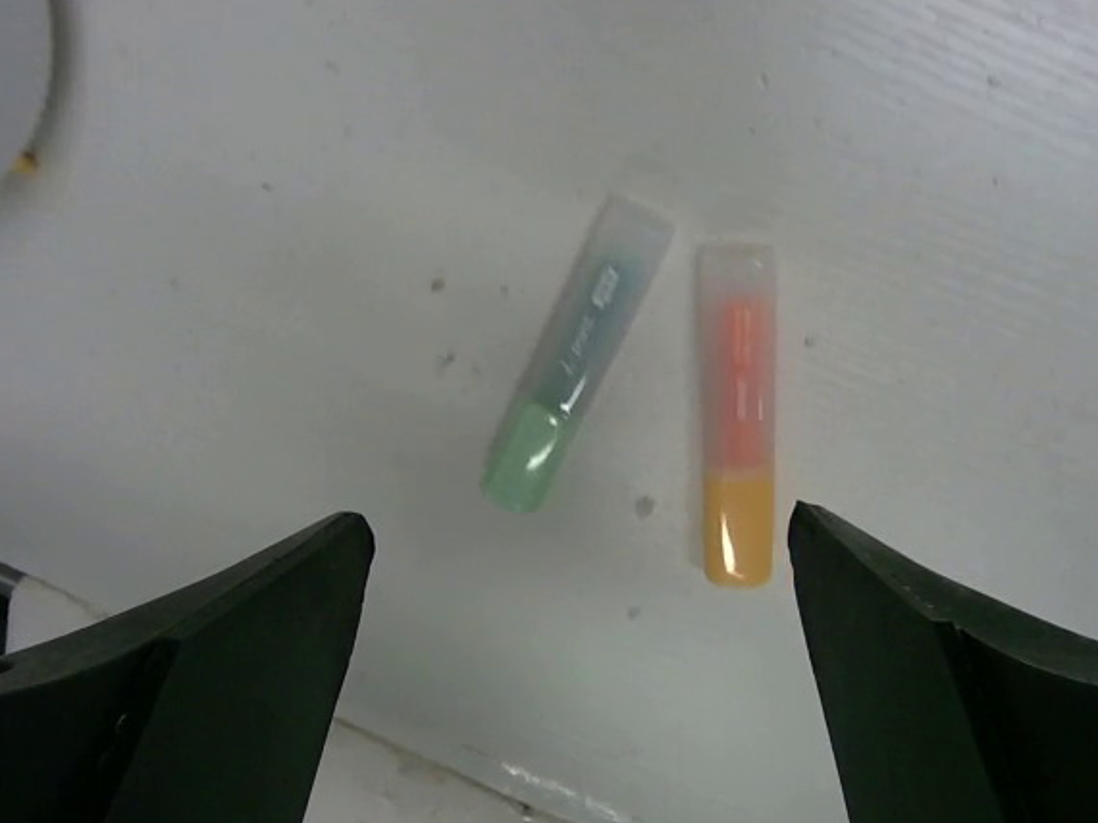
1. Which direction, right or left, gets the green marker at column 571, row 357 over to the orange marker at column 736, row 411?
right
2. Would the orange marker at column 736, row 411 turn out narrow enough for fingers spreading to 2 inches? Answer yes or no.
yes
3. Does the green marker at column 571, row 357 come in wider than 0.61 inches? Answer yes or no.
yes
